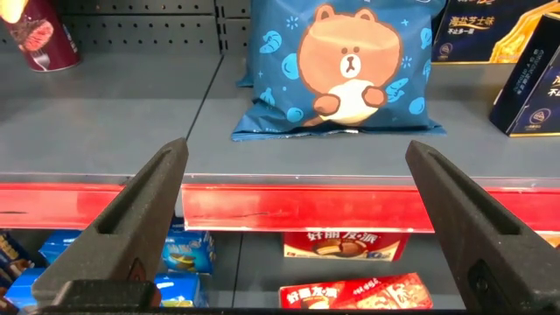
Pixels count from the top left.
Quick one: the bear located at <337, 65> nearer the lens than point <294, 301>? Yes
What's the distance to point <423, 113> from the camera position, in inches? Point <423, 113> sits about 11.1 in away.
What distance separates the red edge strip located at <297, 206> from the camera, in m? It's 0.250 m away.
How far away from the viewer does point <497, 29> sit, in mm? About 427 mm from the camera.
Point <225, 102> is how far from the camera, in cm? I'd estimate 35.0 cm.
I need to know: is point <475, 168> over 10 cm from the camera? Yes
